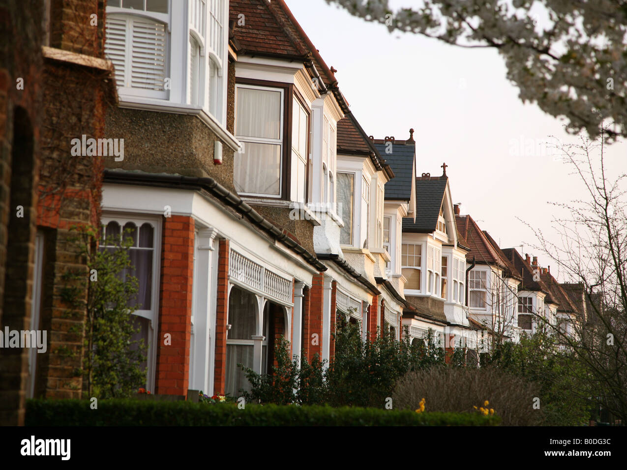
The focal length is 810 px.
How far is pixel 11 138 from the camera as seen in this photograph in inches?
196

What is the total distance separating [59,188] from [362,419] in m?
3.85

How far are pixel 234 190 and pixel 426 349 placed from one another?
6930 mm

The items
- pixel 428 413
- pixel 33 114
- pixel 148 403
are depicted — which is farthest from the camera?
pixel 428 413

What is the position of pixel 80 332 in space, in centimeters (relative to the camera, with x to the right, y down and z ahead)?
(-234, 98, 809)

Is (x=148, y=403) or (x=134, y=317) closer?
(x=148, y=403)

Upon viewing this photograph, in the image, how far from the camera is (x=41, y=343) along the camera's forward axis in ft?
26.2

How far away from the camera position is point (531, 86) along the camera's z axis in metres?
4.19

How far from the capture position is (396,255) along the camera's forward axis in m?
27.9

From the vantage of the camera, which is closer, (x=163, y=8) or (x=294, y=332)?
(x=163, y=8)

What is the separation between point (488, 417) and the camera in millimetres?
9268

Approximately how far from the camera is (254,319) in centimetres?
1489

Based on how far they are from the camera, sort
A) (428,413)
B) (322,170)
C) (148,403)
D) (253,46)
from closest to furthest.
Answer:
(148,403) → (428,413) → (253,46) → (322,170)

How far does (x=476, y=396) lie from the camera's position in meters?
11.8

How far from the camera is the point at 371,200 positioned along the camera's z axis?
23.4 metres

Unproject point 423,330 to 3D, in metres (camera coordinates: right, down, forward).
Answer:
(4.46, 3.87, 32.58)

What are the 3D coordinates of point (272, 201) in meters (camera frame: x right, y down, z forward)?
(-0.74, -0.59, 14.35)

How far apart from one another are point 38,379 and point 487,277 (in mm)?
37484

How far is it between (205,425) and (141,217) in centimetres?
299

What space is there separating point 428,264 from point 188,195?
24206 mm

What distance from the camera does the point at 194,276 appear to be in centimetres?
1033

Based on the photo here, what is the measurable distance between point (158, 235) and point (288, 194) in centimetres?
510
